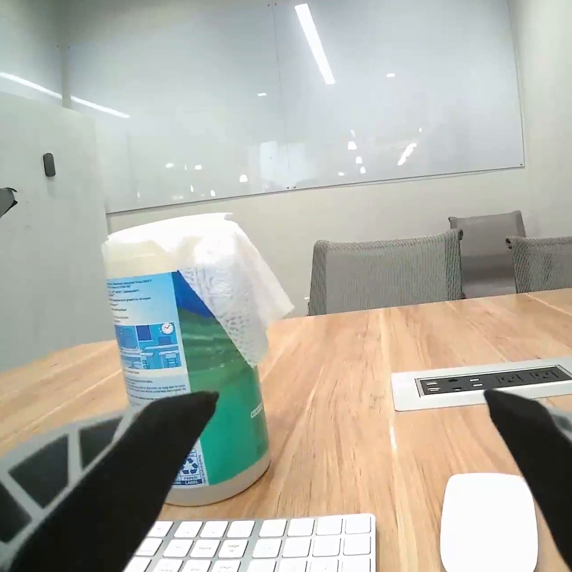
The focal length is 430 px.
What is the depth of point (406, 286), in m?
1.180
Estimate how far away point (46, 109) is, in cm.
215.3
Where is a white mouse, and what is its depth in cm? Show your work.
Position in the image: (488, 532)
Edge pixels: (440, 531), (536, 531)
Apparent span = 536 - 440 = 96 px
Physical span: about 5.7 cm
Distance from the camera = focal length * physical span / apparent span = 430 * 5.7 / 96 = 25.5 cm
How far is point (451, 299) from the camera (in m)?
1.121
